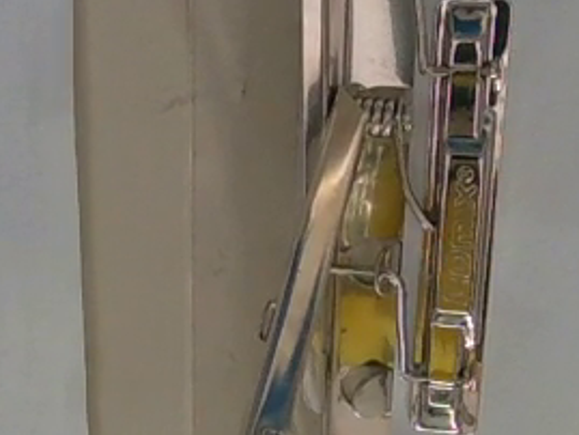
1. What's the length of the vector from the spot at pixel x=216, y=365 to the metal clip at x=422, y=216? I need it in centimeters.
Straight-line distance, the spot at pixel x=216, y=365 to the metal clip at x=422, y=216: 4.6 cm.
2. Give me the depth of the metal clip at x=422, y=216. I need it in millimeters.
Relative to the camera, the metal clip at x=422, y=216 sits at a depth of 137 mm.
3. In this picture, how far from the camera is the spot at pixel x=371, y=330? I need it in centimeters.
The range from the camera to the spot at pixel x=371, y=330 is 14.4 cm.
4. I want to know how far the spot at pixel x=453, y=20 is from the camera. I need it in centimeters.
The spot at pixel x=453, y=20 has a depth from the camera of 13.2 cm.
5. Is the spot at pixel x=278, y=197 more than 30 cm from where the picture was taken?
no
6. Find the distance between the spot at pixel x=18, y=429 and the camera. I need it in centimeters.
The spot at pixel x=18, y=429 lies at roughly 16.1 cm from the camera.
